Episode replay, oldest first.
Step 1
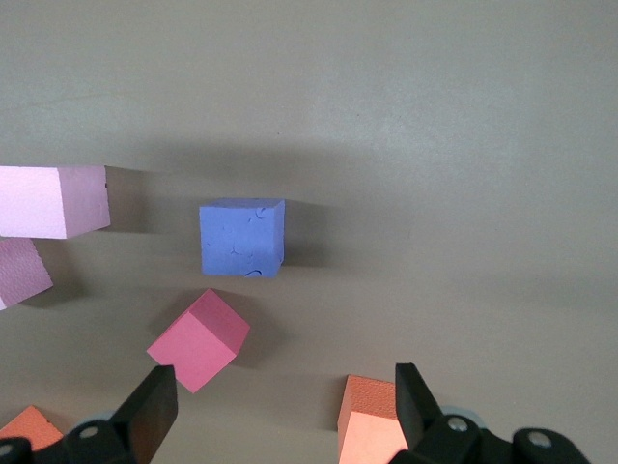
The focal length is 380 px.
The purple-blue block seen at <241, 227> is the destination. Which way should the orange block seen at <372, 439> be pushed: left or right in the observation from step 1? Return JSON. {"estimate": "left"}
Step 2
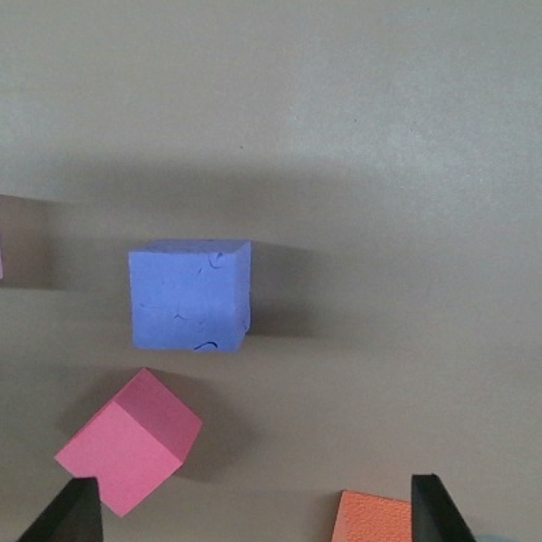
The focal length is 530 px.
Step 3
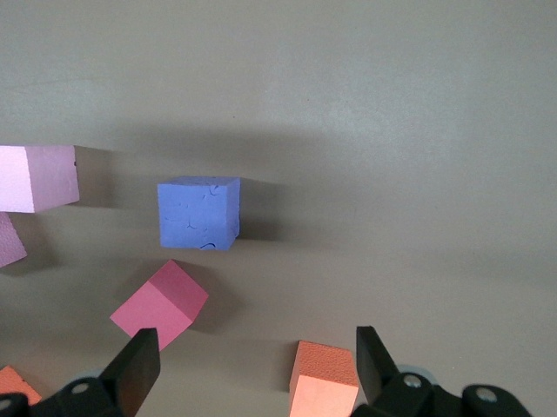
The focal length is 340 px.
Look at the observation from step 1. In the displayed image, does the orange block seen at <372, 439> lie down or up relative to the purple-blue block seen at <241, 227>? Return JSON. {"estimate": "down"}
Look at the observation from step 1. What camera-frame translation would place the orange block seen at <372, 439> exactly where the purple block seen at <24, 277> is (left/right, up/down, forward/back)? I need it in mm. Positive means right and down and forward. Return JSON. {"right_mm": -334, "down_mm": -147, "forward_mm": 17}
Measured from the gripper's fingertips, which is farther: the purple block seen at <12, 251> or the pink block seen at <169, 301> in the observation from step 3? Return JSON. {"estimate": "purple block"}
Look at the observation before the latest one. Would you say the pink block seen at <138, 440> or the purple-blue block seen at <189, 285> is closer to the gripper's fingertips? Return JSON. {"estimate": "purple-blue block"}
